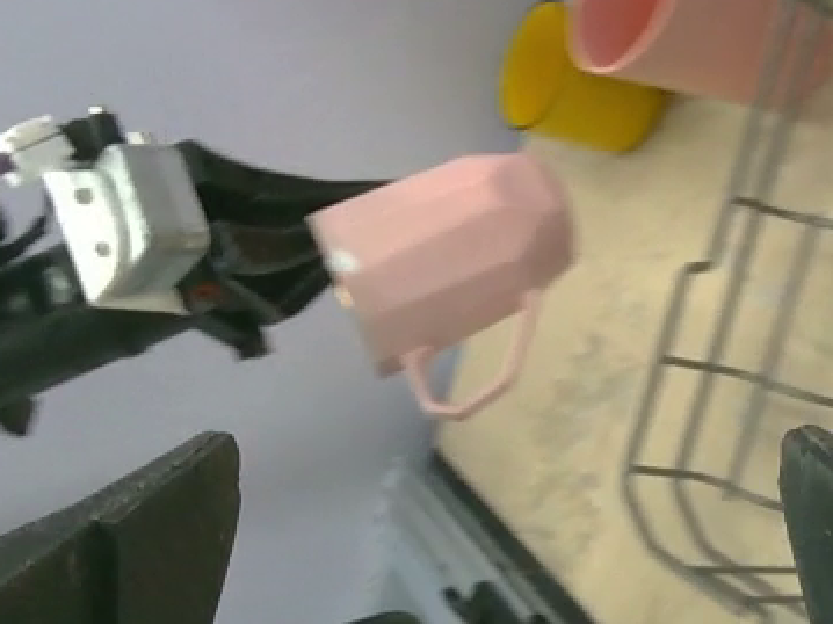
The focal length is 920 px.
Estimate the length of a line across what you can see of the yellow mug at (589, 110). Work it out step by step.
Actual size ≈ 11.5 cm
Edge pixels: (511, 43), (632, 147)
Size in the image = √((632 − 511)² + (147 − 43)²) = 160 px
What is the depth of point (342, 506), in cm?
87.7
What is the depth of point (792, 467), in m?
0.142
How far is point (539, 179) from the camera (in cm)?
41.5
